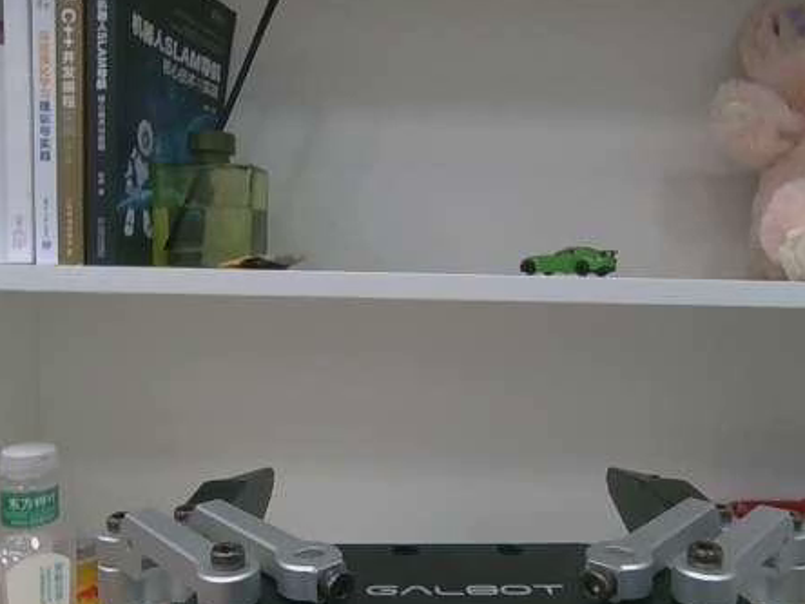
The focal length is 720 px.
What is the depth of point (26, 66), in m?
0.544
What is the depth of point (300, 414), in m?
0.752
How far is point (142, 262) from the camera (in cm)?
60.2
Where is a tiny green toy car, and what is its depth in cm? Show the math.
Pixel: (581, 262)
Edge pixels: (523, 260), (617, 262)
Apparent size = √((617 − 523)² + (262 − 260)²) = 94 px
True size ≈ 7.9 cm
Depth = focal length × true size ÷ apparent size = 720 × 7.9 ÷ 94 = 60.5 cm
